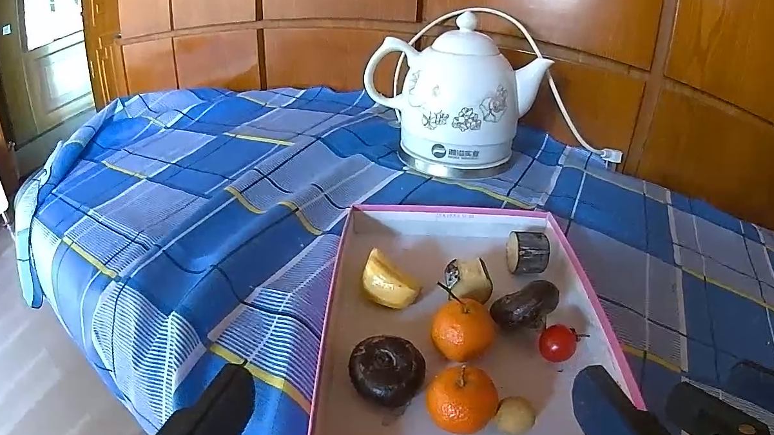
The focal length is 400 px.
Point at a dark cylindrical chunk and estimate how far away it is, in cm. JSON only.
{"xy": [528, 254], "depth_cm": 30.8}
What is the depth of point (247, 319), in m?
0.275
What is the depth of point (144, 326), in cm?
25.6
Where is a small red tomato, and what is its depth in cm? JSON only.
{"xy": [557, 344], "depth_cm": 24.5}
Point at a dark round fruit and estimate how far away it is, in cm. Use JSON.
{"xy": [387, 370], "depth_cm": 22.0}
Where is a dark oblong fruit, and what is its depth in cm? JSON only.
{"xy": [524, 303], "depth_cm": 25.0}
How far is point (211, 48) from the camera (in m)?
0.805
